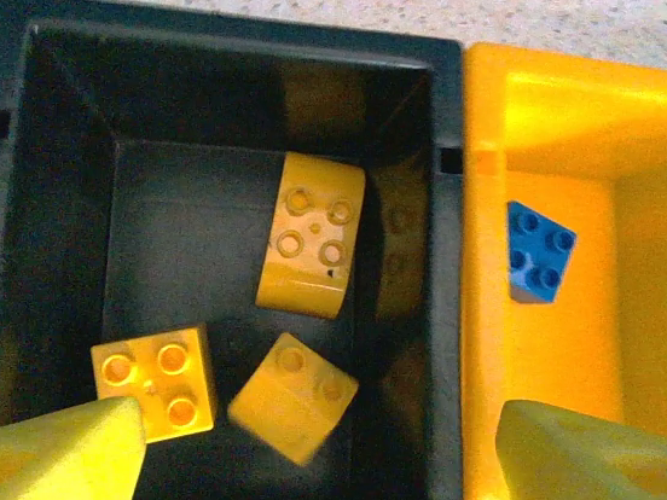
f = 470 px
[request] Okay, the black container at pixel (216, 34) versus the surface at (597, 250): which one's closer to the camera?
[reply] the black container at pixel (216, 34)
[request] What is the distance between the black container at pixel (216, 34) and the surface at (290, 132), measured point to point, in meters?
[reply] 0.057 m
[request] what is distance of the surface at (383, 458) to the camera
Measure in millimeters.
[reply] 149 mm
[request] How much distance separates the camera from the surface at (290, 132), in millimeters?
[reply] 172 mm
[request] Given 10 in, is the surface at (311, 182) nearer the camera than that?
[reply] yep
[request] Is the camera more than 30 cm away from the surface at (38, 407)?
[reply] nope
